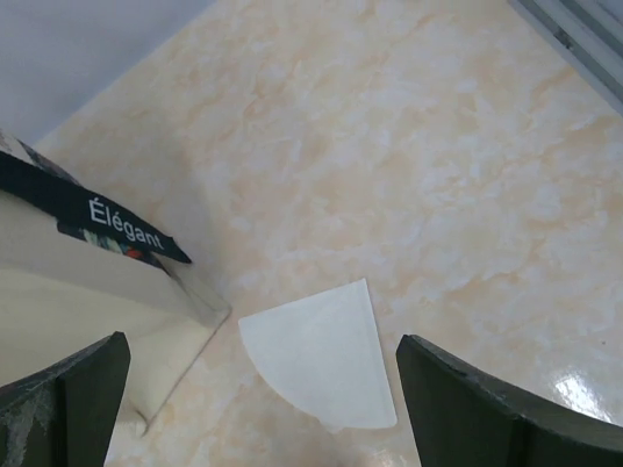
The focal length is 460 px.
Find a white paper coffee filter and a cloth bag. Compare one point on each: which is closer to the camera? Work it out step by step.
White paper coffee filter: pixel (314, 345), depth ≈ 37.1 cm
Cloth bag: pixel (9, 289), depth ≈ 28.2 cm
Depths: 28.2 < 37.1
Answer: cloth bag
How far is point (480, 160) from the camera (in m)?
0.356
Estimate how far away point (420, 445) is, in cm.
12.9
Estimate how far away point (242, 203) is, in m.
0.442
